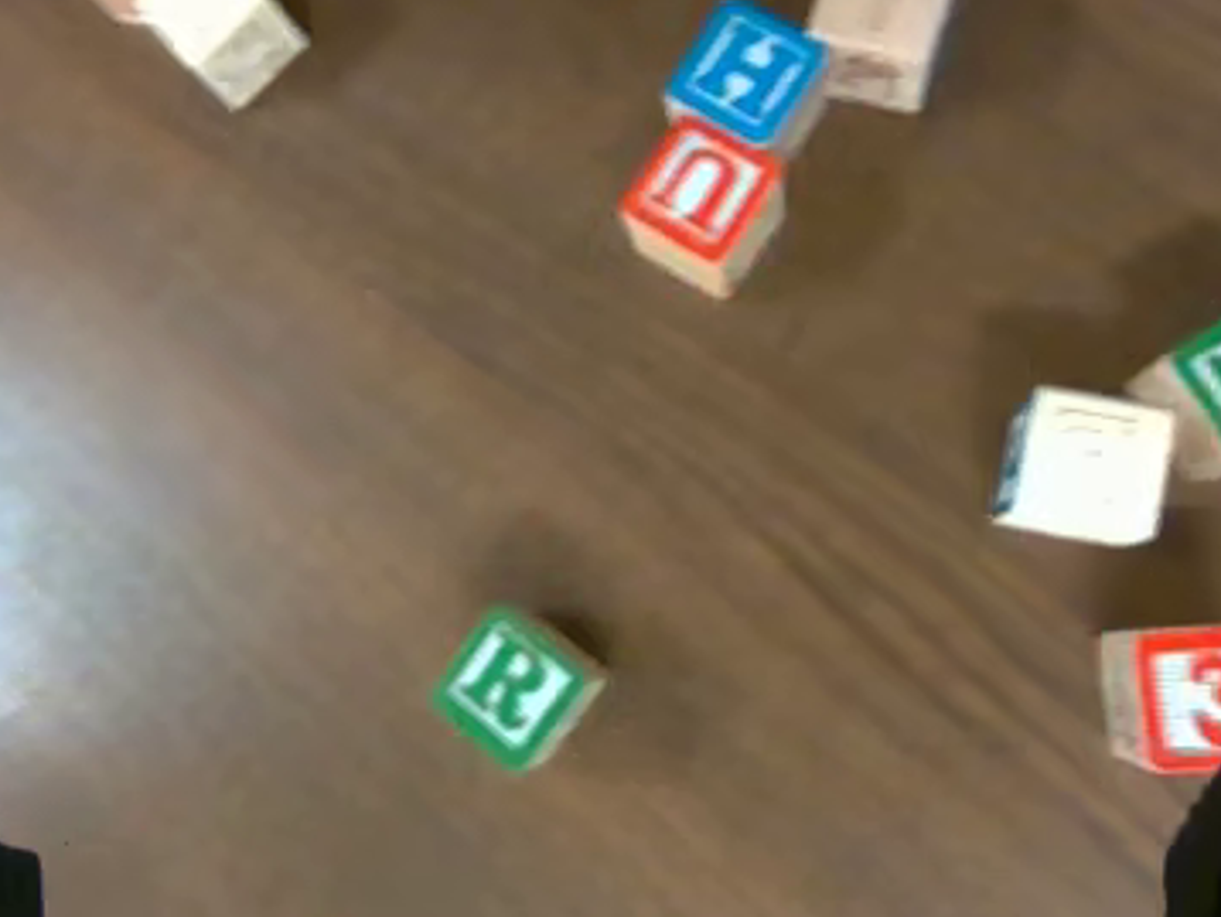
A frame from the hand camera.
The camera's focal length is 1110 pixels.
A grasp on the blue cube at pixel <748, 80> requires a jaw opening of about 35 millimetres.
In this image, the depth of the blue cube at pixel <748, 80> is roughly 274 millimetres.
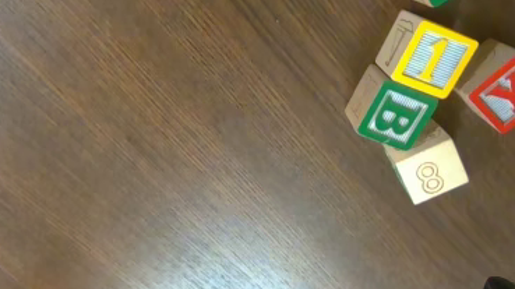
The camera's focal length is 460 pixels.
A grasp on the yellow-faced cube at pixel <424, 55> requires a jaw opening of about 37 millimetres.
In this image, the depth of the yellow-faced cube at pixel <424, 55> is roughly 208 millimetres.
